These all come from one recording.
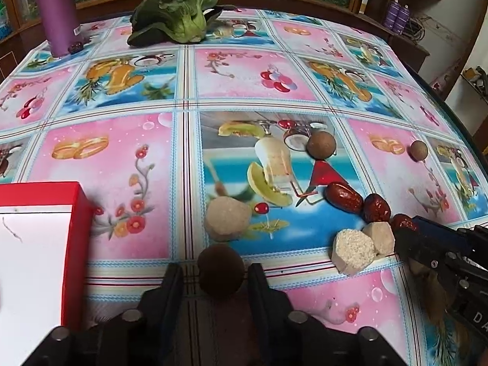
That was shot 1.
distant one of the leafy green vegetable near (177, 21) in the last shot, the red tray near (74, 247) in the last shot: The leafy green vegetable
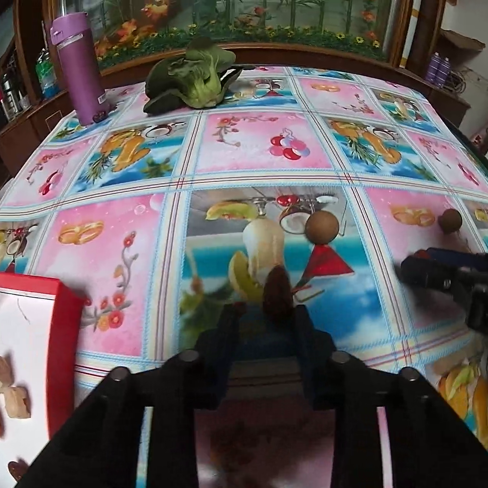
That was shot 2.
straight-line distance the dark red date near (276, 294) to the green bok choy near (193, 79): 26 centimetres
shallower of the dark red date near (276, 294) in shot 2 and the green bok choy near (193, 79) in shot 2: The dark red date
